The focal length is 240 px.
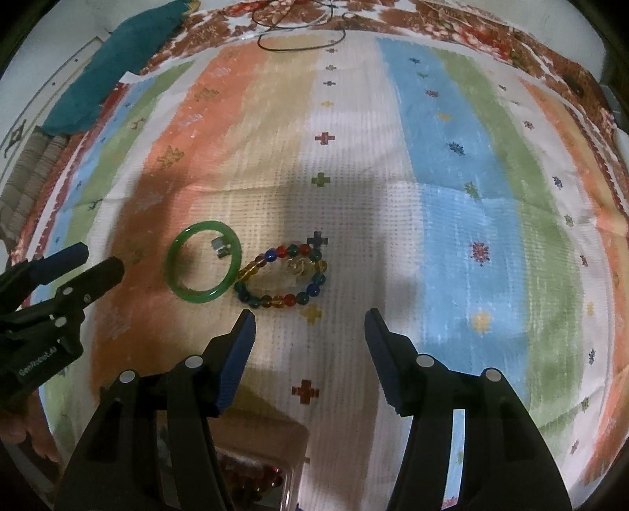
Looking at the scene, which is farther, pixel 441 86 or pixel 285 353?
pixel 441 86

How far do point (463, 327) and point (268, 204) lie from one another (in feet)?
0.62

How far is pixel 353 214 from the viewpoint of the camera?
190 millimetres

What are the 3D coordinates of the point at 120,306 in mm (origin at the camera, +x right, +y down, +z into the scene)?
(-189, 47, 177)

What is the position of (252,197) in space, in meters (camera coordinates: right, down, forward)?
(-0.055, -0.053, 0.207)

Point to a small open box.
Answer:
(256, 480)

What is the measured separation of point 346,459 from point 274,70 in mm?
467

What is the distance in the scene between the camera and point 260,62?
297mm

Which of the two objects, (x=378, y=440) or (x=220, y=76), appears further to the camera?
(x=220, y=76)

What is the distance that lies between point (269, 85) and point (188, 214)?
0.21 metres

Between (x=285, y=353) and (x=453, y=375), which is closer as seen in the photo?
(x=453, y=375)

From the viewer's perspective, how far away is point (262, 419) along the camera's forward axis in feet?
0.48

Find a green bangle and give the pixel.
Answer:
[173,275]

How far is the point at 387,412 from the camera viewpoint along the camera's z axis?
5.40 inches

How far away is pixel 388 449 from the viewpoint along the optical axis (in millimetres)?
126

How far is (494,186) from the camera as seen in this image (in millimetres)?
186

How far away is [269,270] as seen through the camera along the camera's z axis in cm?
18.5

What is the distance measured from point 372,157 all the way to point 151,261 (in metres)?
0.23

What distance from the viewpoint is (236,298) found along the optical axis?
18.0 cm
